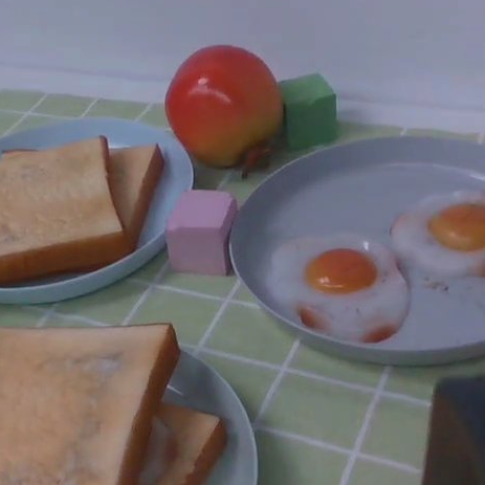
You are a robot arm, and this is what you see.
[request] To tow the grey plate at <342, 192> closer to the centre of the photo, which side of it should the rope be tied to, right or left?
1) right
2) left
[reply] 2
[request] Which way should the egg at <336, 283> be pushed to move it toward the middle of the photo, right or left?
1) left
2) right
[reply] 1
